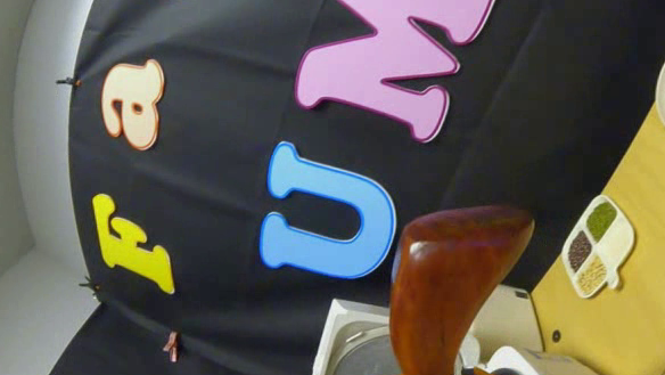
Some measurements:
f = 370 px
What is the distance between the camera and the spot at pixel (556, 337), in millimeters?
521 millimeters from the camera.
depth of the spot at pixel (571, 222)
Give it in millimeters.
It's roughly 651 millimeters from the lens.
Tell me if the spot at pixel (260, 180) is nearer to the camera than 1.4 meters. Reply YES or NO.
YES
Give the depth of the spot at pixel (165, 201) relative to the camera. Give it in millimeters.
Roughly 918 millimeters from the viewpoint.
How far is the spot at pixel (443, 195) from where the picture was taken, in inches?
I'd say 28.2 inches.
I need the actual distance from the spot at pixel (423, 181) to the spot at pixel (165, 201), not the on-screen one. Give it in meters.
I get 0.675 meters.
